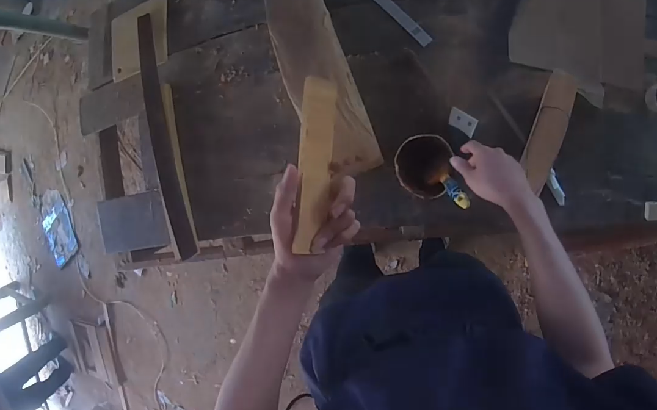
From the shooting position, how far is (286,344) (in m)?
0.453

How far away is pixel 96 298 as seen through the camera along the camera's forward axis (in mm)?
1893

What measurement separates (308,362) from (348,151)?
405mm

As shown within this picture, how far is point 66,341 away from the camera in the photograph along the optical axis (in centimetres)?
200.7

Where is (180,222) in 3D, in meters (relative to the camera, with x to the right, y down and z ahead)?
(-0.359, 0.029, 0.866)

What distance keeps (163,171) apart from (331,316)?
0.560m

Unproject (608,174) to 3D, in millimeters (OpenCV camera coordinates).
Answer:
(627, -104, 685)

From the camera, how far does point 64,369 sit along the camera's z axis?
2.057 m

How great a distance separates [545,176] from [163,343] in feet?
6.343

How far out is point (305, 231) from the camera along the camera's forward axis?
43.9cm

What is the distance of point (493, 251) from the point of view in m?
1.419

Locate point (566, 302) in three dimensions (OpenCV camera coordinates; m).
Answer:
(0.289, 0.108, 0.379)

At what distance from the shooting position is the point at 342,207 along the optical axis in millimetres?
434

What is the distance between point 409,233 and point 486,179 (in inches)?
13.53

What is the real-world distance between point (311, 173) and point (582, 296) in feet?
1.217

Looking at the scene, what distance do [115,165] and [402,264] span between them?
111.6 centimetres

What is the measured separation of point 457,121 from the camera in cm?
74.0

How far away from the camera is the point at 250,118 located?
2.735 feet
